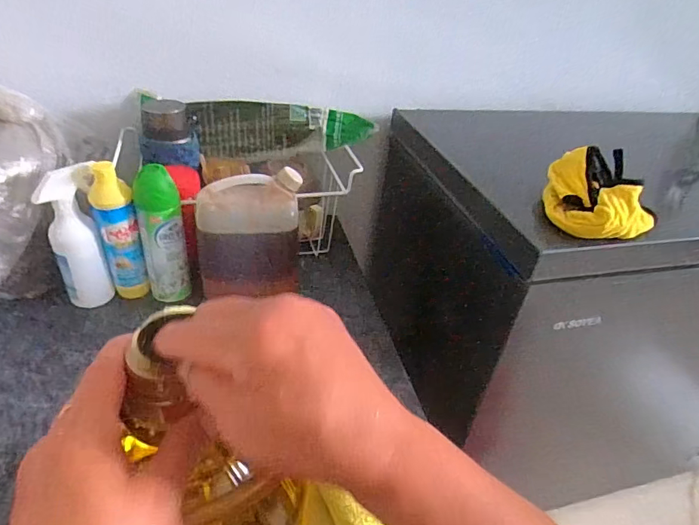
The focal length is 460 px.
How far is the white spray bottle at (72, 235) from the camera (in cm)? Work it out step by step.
Edge pixels: (60, 167), (83, 308)
True size ≈ 21.6 cm
Size in pixels = √((83 - 60)² + (308 - 167)²) = 143 px
Distance = focal length · true size / size in pixels = 460 · 21.6 / 143 = 69.5 cm
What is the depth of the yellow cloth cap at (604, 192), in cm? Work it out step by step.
Edge pixels: (544, 214), (654, 214)
True size ≈ 14.6 cm
Size in pixels = 654 - 544 = 110 px
Distance = focal length · true size / size in pixels = 460 · 14.6 / 110 = 61.1 cm
